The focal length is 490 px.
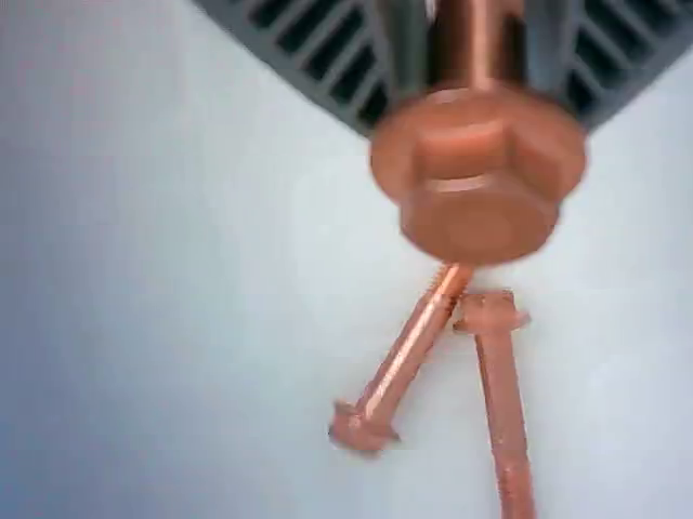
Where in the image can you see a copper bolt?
(476, 180)

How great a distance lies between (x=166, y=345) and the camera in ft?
1.020

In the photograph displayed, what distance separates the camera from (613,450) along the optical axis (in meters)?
0.274

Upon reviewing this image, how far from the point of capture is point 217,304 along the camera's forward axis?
1.024 feet

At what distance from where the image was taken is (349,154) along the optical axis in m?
0.318

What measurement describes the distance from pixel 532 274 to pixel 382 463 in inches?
5.63

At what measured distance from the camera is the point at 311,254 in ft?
1.019

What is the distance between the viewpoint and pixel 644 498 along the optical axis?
10.54 inches

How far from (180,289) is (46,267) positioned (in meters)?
0.093

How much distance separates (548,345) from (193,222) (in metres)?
0.234

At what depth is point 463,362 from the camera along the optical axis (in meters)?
0.291

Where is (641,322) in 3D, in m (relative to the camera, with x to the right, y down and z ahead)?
(0.170, 0.037, 0.283)

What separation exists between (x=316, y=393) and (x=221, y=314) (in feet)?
0.256

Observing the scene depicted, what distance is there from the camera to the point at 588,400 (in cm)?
28.0

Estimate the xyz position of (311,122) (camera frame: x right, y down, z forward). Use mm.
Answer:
(-23, -90, 322)
